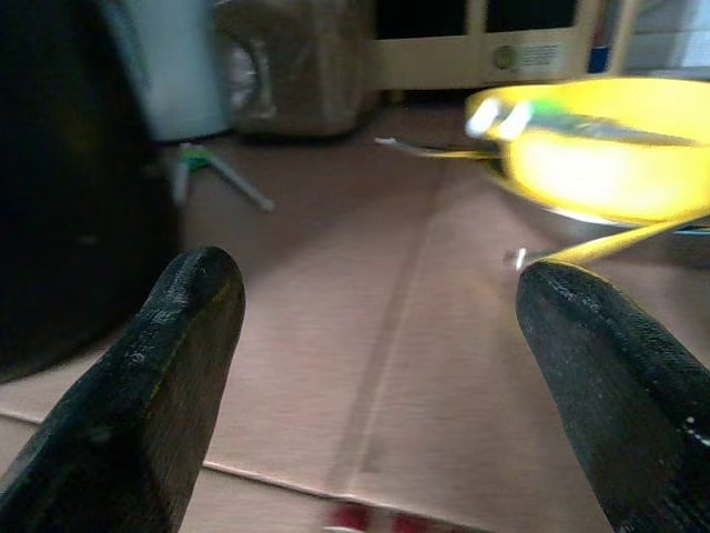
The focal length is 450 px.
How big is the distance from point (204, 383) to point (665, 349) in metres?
0.072

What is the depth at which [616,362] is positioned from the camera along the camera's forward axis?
0.222 feet

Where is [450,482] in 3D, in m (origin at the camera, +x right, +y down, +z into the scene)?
(0.026, 0.059, 0.124)

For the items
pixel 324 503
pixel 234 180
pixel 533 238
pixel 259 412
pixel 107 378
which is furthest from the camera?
pixel 234 180

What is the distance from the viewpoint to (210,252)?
0.095 metres

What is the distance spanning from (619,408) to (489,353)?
9.5cm

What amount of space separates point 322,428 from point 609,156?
0.481ft

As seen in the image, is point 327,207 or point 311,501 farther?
point 327,207

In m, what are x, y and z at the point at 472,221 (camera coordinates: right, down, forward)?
(0.061, -0.025, 0.239)

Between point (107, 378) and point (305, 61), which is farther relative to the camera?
point (305, 61)

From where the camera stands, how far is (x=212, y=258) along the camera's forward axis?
3.65 inches

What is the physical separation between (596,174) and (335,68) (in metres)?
0.220

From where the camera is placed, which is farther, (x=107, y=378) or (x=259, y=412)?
(x=259, y=412)

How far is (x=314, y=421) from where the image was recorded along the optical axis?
0.144 metres

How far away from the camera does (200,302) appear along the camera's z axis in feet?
0.253

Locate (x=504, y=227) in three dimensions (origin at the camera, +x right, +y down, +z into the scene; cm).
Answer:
(7.5, -2.1, 23.1)

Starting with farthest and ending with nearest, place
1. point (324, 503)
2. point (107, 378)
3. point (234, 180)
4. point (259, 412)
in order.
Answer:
point (234, 180), point (259, 412), point (324, 503), point (107, 378)

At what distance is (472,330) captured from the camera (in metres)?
0.172

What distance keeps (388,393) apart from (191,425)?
90 mm

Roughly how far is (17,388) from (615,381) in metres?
0.197

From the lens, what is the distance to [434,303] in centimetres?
18.7

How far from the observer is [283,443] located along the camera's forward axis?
13.9cm

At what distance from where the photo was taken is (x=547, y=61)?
377mm
